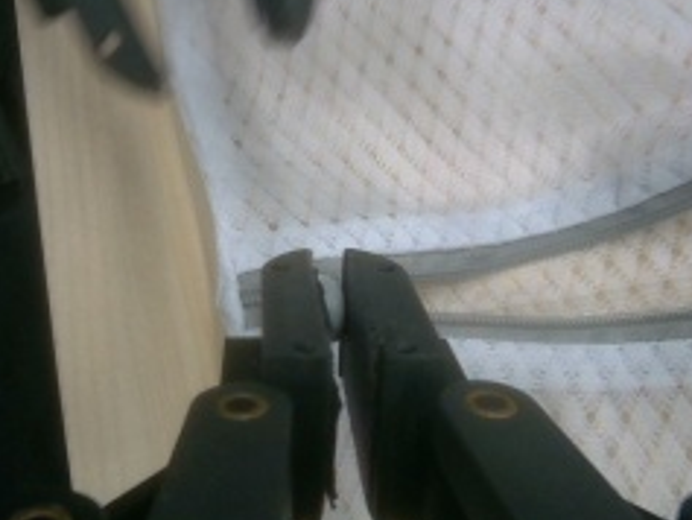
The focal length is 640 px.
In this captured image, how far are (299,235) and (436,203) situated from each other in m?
0.035

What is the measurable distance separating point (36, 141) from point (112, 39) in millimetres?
83

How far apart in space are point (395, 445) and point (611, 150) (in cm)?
11.5

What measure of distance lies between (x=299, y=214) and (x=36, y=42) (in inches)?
3.74

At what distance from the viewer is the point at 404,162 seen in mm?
164

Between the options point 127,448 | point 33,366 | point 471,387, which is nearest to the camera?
point 471,387

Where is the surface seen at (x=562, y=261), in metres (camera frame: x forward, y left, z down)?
(0.156, -0.050, 0.000)

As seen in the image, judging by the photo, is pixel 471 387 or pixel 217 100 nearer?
pixel 471 387

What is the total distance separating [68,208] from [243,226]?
48mm

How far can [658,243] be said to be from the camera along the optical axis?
0.510 feet

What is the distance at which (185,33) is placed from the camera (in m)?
0.174

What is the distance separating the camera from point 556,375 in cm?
15.1

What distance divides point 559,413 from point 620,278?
34mm

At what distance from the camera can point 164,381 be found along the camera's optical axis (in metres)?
0.151

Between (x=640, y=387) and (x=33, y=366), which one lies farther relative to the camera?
(x=33, y=366)

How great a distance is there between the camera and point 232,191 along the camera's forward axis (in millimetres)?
163

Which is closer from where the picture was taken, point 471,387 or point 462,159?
point 471,387

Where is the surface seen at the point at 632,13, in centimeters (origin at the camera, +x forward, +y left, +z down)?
(17.0, -7.2, -6.3)

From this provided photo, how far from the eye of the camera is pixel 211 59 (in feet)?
0.563

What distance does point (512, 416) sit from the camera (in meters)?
0.067

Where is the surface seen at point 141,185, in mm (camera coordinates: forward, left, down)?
(164, 54, -20)

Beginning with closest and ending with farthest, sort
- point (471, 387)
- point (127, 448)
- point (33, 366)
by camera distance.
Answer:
1. point (471, 387)
2. point (127, 448)
3. point (33, 366)

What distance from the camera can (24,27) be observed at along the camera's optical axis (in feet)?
0.579
